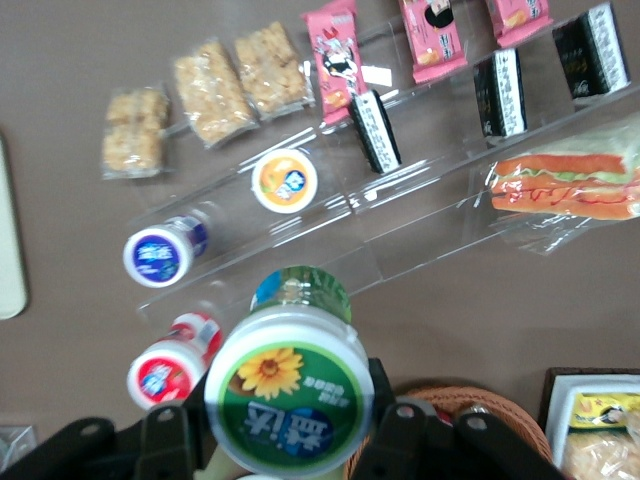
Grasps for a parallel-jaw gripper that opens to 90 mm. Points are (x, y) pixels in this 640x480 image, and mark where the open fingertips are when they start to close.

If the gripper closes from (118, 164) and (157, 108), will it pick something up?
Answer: No

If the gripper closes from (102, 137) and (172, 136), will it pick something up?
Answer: Yes

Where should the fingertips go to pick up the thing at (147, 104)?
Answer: [[103, 133], [171, 132]]

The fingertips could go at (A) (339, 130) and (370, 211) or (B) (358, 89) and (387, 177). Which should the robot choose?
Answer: B

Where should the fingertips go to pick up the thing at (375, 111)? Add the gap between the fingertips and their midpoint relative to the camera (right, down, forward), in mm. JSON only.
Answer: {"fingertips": [[346, 145], [396, 124]], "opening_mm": 52, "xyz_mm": [46, -103, 376]}

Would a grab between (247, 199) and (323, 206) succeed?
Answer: Yes

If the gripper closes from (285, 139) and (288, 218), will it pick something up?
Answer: Yes

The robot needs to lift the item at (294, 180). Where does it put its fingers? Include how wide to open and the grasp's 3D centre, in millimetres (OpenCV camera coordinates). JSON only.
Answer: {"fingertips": [[262, 146], [313, 211]], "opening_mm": 76, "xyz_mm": [-34, -57, 360]}

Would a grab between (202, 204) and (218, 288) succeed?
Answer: No

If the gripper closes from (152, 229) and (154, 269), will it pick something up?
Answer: No

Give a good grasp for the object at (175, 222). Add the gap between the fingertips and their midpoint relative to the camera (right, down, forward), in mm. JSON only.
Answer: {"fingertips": [[145, 217], [191, 282]], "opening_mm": 76, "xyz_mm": [-150, 9, 371]}

